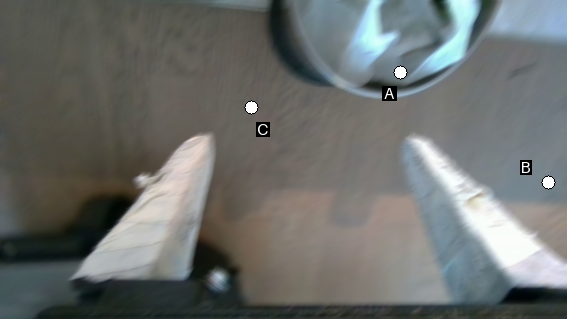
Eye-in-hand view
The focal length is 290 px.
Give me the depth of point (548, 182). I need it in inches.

about 27.1 inches

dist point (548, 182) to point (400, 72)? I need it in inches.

about 25.9 inches

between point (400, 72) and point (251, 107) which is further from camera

point (251, 107)

